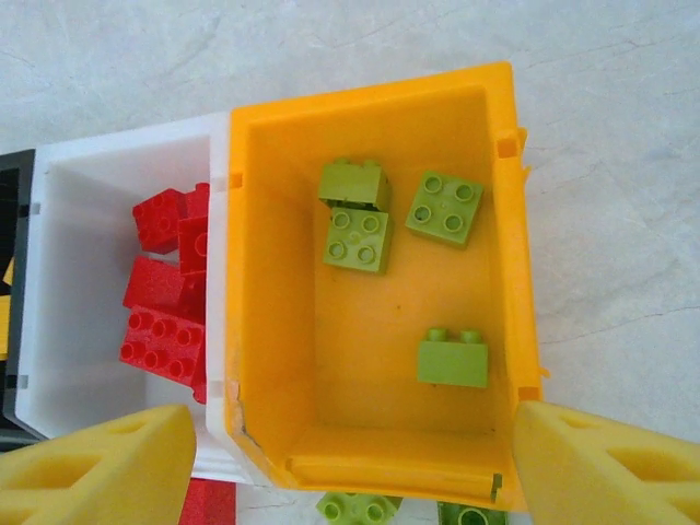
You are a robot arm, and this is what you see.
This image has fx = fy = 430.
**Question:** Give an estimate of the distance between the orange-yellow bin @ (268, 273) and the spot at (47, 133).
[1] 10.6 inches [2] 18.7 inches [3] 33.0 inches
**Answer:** 1

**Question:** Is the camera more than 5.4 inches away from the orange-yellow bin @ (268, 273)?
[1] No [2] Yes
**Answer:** 2

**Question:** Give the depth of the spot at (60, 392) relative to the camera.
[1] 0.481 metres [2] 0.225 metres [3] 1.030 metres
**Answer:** 2

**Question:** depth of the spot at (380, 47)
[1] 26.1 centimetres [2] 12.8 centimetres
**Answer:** 1

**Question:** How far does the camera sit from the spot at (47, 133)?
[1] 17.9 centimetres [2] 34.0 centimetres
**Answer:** 2

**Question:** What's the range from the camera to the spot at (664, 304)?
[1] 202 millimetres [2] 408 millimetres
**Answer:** 1

